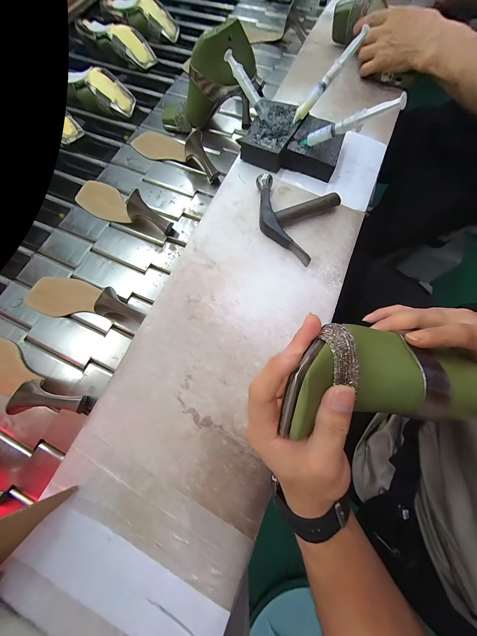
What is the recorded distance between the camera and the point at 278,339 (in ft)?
1.03

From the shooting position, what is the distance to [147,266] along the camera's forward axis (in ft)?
1.35

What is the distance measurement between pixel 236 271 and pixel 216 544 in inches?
13.16

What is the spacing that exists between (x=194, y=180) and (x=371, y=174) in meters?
0.35

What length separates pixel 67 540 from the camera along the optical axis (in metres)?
0.24

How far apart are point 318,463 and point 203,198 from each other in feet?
1.57

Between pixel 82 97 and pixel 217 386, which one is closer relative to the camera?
pixel 217 386

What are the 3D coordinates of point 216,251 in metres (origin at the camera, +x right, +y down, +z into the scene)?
(-0.035, -0.105, 0.352)

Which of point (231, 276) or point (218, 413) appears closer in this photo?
point (218, 413)

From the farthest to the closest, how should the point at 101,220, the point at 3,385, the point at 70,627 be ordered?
the point at 101,220 → the point at 3,385 → the point at 70,627

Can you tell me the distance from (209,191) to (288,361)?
0.44m

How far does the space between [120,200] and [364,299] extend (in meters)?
0.57

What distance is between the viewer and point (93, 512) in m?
0.25

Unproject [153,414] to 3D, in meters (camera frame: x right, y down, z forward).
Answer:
(-0.107, 0.123, 0.281)

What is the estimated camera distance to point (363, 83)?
1.576 ft

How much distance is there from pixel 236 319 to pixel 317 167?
298 millimetres

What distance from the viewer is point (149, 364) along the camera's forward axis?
0.30 m

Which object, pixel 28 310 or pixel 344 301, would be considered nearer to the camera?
pixel 28 310

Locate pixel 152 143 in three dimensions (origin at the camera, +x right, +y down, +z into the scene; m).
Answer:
(-0.201, -0.406, 0.514)

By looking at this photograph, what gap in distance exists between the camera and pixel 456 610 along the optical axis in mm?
245

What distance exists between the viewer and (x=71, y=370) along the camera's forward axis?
1.174ft

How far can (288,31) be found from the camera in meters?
0.61

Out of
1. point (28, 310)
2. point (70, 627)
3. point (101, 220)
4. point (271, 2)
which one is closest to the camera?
point (70, 627)
